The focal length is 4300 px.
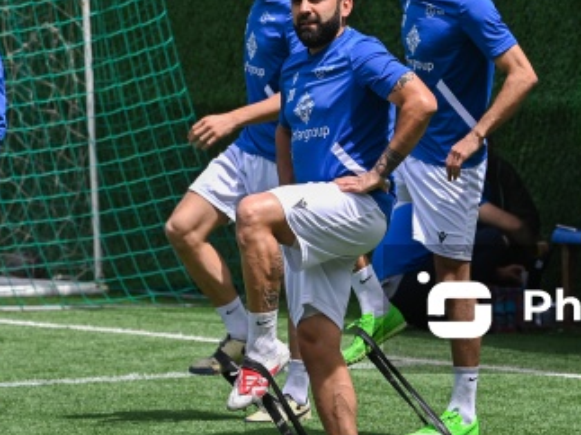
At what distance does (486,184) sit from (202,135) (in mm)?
8810

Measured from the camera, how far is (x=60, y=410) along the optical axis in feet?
62.9

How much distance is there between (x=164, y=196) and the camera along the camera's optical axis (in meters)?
33.4

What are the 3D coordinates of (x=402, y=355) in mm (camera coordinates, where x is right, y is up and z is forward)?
(618, -762, 23799)

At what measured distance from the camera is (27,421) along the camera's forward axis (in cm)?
1846

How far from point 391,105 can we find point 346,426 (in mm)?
1564

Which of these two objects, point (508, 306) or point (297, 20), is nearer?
point (297, 20)

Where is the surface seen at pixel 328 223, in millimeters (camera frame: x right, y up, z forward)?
(122, -20, 13844)

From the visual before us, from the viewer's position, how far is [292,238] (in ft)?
45.4

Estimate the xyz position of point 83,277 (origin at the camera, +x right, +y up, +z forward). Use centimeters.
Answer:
(-160, -47, 3325)

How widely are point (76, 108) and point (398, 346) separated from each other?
9163 mm

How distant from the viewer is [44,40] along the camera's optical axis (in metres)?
33.4

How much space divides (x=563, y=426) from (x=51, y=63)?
16035 millimetres

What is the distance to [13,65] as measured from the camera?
33.1 m

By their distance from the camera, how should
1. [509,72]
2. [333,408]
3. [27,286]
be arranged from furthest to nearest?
[27,286], [509,72], [333,408]

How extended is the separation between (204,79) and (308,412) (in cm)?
1451

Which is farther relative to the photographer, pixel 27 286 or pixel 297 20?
pixel 27 286

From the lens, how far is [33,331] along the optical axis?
86.8 feet

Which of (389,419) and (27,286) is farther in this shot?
(27,286)

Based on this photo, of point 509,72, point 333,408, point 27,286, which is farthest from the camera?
point 27,286

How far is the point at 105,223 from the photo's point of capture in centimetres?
3443

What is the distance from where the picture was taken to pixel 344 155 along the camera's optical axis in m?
14.5

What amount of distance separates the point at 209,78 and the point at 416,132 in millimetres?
18732
